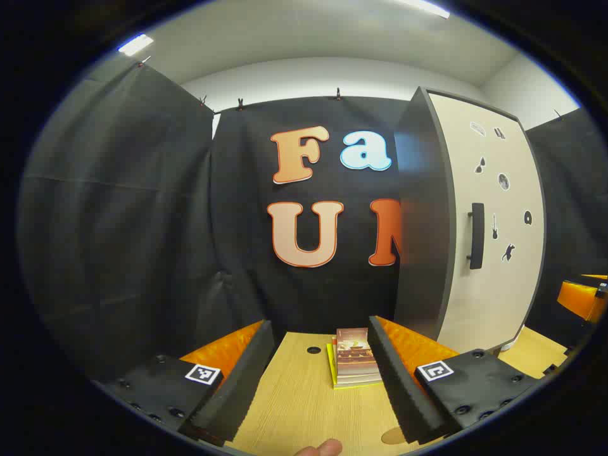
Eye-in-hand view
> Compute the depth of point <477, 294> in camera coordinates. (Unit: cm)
30.6
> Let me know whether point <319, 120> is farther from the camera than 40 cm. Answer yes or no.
yes
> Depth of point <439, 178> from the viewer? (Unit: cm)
36.3
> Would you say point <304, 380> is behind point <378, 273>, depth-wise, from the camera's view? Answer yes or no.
no
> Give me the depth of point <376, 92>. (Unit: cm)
87.8
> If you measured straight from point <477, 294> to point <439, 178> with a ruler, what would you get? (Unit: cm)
31.3
